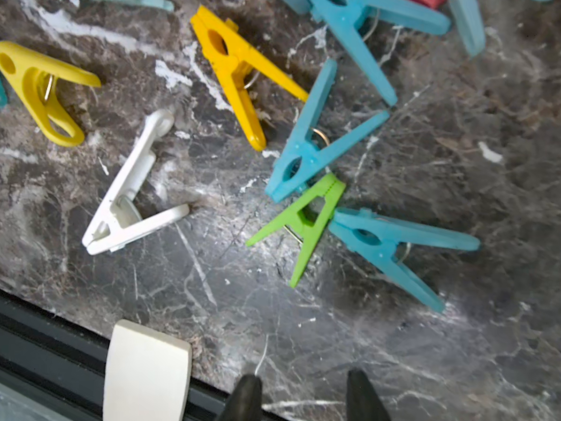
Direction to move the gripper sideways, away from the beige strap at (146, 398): right.
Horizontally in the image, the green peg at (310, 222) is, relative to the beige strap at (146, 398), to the right.
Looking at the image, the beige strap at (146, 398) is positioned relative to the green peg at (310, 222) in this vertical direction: down.
